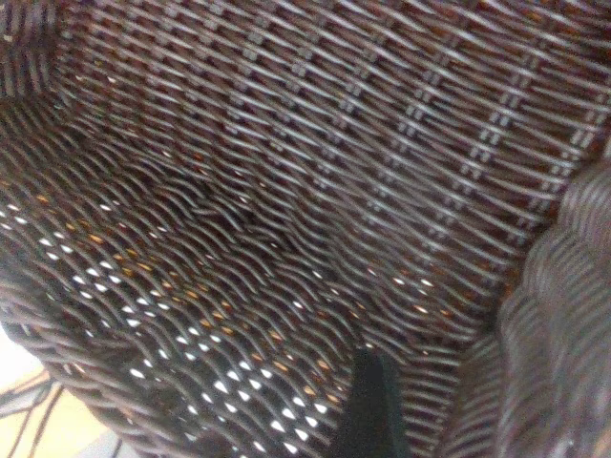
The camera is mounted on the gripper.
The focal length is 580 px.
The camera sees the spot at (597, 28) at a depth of 8.6 inches.
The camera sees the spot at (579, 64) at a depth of 8.8 inches.
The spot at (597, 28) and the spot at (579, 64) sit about 0.5 inches from each other.
